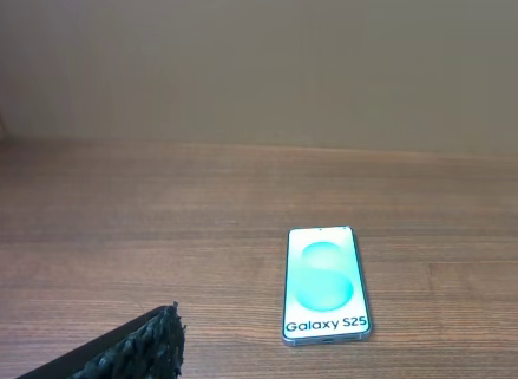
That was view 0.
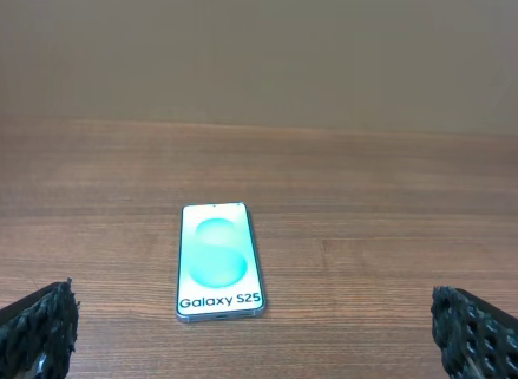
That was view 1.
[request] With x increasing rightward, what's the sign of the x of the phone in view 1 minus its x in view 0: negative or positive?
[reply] negative
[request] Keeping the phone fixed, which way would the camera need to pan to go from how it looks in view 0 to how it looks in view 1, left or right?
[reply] right
